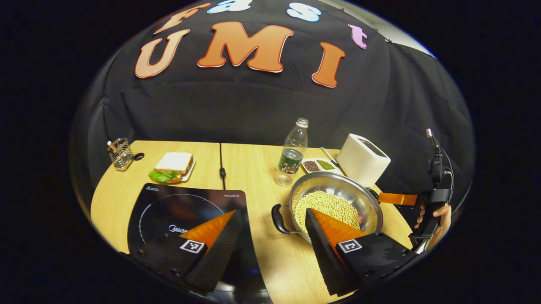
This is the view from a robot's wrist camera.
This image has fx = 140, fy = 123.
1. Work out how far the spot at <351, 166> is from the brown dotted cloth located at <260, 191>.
I can't tell, because I don't see any brown dotted cloth.
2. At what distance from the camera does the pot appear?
33.3 cm
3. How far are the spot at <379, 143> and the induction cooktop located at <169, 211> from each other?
100.8 cm
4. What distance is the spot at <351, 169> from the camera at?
44.9 cm
